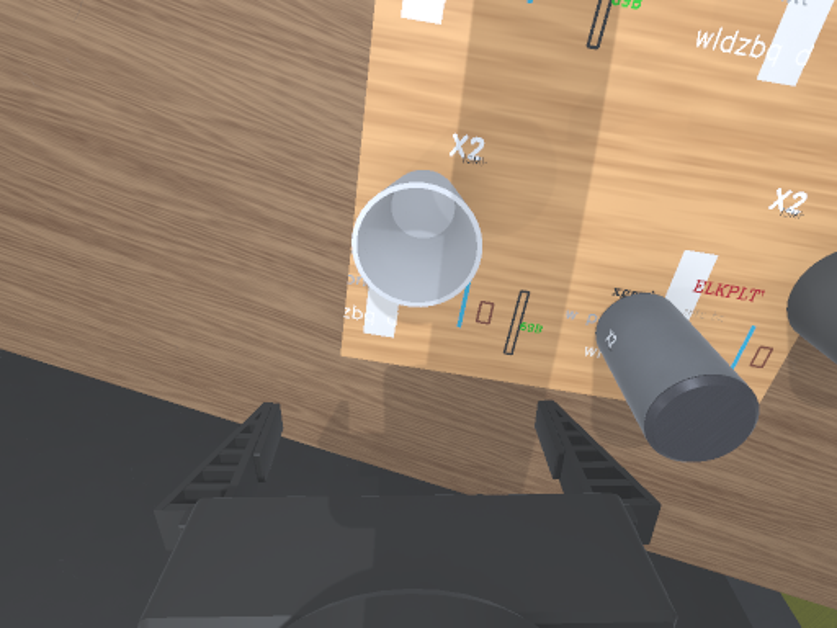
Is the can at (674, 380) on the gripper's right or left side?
Looks like right.
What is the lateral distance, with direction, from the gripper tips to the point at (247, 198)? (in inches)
Roughly 4.7 in to the left for the point at (247, 198).
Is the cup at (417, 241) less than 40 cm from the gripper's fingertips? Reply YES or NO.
YES
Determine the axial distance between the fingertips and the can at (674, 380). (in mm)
About 103 mm along the axis.
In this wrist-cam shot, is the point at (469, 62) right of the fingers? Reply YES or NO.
YES
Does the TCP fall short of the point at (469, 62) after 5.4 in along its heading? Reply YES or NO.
YES
